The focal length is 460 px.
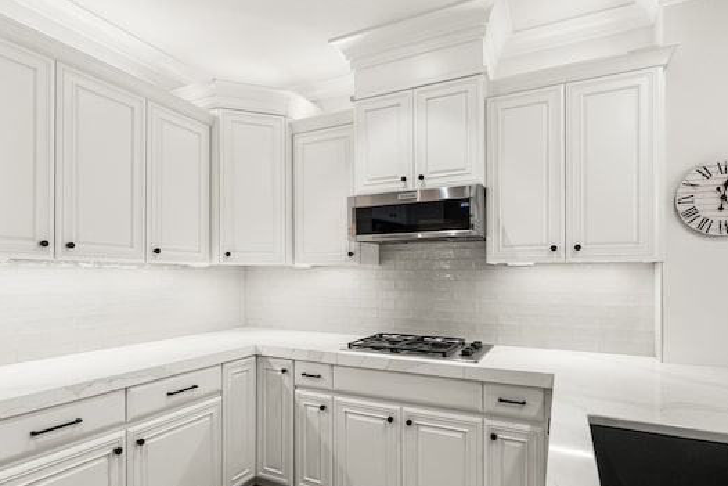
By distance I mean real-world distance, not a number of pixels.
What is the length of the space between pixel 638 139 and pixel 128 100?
2.57 meters

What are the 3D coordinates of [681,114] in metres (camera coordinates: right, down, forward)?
(1.51, -0.61, 2.27)

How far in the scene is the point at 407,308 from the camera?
3042 mm

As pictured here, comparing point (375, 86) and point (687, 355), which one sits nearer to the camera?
point (687, 355)

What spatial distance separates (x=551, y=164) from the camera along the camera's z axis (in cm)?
242

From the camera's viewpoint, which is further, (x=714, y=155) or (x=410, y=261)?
(x=410, y=261)

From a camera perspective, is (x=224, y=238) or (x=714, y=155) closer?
(x=714, y=155)

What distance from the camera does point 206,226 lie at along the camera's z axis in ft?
9.59

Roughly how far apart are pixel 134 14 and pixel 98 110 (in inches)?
24.0

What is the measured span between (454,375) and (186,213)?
5.88 feet

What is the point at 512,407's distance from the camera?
7.00 feet

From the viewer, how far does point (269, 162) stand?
10.1 feet

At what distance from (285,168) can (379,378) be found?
1.52m

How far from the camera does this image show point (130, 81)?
239 centimetres

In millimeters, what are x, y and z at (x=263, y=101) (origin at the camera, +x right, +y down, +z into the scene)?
(-666, -932, 3057)

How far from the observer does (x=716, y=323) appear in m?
2.19

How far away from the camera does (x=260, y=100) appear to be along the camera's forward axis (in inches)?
120

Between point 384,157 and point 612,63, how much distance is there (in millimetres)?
1234

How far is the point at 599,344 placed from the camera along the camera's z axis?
2566 millimetres

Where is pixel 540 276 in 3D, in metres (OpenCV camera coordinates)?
(1.02, 0.19, 2.71)

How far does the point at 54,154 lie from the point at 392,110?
5.71 ft
